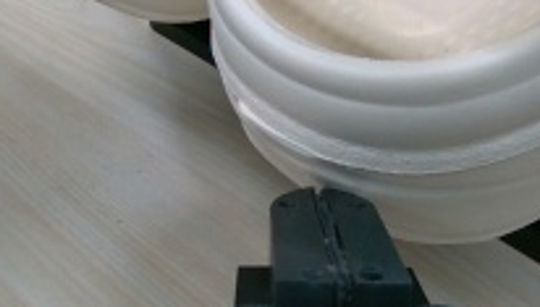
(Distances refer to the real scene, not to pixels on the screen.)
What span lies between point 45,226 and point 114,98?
0.077 m

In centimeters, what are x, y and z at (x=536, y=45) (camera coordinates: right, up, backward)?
(3.9, 1.6, -8.5)

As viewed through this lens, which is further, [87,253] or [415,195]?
[87,253]

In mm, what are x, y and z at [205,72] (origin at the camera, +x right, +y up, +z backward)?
(-32, 40, -290)

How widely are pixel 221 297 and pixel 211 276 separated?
0.033 ft

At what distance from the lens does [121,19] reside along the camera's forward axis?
1.049ft

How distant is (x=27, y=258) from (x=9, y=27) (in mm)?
155

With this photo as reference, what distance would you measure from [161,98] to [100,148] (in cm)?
4.0

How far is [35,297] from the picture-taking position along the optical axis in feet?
0.679

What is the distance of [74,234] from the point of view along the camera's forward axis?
225 millimetres

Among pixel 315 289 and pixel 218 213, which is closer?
pixel 315 289

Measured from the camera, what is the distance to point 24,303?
0.674ft

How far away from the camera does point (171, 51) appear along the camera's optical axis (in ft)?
0.991

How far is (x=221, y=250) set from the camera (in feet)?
0.722

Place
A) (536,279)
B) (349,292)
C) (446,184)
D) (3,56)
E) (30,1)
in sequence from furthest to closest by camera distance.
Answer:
(30,1)
(3,56)
(536,279)
(446,184)
(349,292)

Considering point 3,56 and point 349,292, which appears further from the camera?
point 3,56

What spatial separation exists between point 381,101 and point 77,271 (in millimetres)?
161

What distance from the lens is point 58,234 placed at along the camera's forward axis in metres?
0.225

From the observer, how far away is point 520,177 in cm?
9.6

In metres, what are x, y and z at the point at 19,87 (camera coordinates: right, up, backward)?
(-0.124, 0.032, -0.284)

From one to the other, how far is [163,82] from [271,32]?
194 mm

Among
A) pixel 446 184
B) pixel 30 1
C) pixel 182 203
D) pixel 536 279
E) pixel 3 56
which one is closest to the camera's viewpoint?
pixel 446 184

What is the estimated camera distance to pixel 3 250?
221 mm
